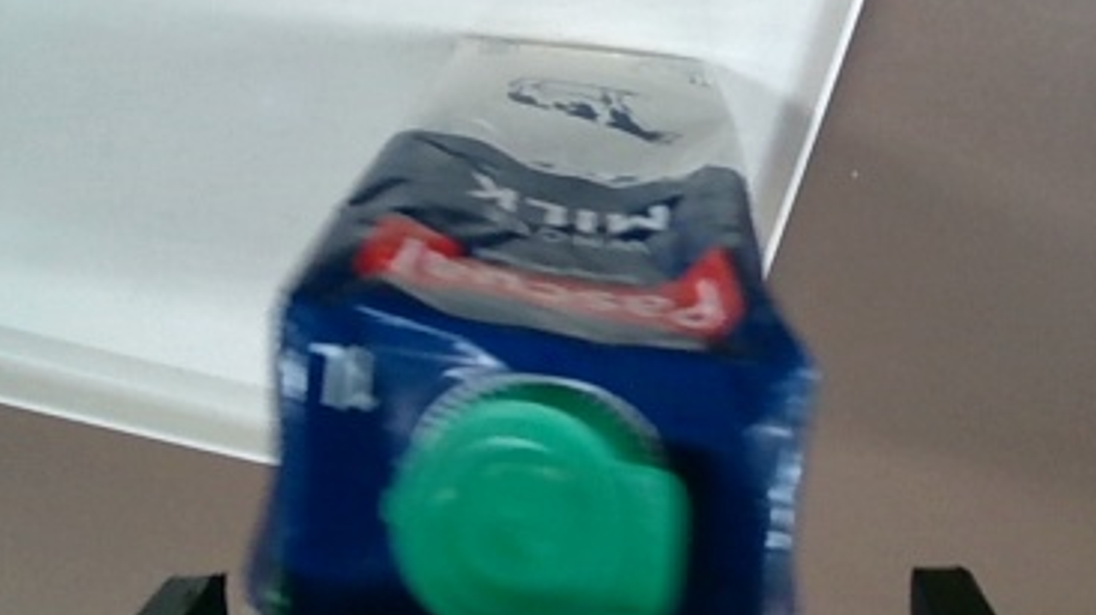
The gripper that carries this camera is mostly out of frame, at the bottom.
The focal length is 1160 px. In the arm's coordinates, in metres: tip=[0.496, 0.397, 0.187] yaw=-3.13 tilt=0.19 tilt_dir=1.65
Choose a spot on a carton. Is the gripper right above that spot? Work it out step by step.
Carton: pixel (533, 497)
Spot straight below the gripper: (570, 589)
Offset right in the picture ≈ -0.004 m
Offset up in the picture ≈ 0.026 m
Picture right, in the arm's axes = (cos(yaw), sin(yaw)) = (cos(-3.13), sin(-3.13)) = (-1.000, -0.012)
Picture up, in the arm's axes = (-sin(yaw), cos(yaw)) = (0.012, -1.000)
Move = offset right × picture right + offset up × picture up = -0.004 × (-1.000, -0.012) + 0.026 × (0.012, -1.000) = (0.004, -0.026) m
New position = tip + move = (0.496, 0.397) + (0.004, -0.026) = (0.500, 0.371) m
Distance to move = √(0.004² + (-0.026)²) = 0.026 m
Lined up (within 0.02 m)? 0.026 ≥ 0.02, so no
